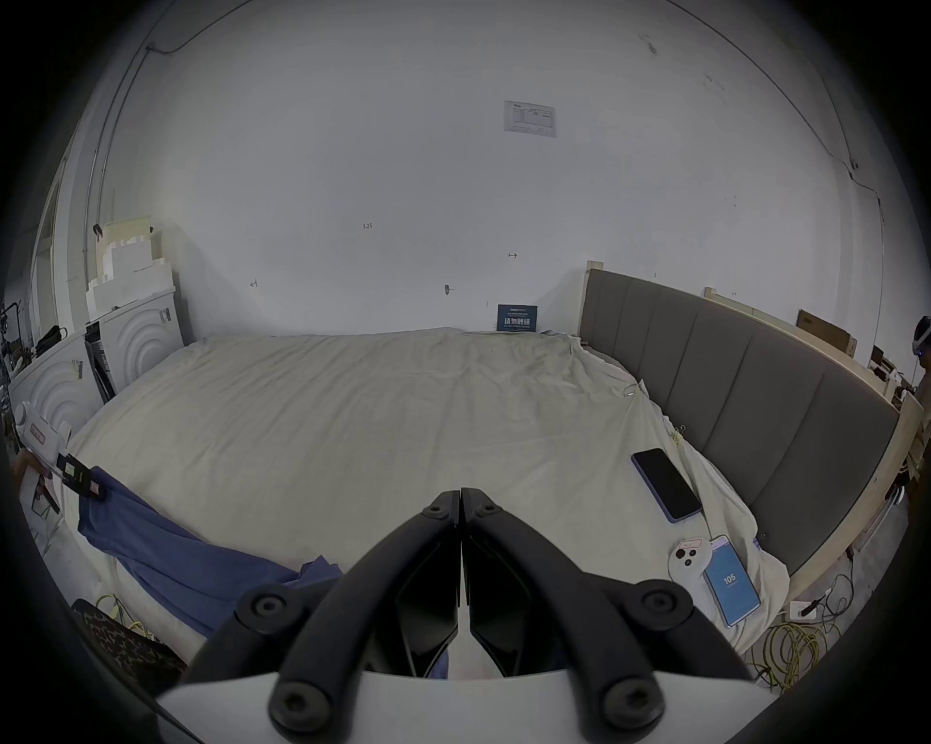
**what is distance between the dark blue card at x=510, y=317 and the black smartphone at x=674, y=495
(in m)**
0.968 metres

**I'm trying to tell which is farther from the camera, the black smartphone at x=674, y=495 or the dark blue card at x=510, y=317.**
the dark blue card

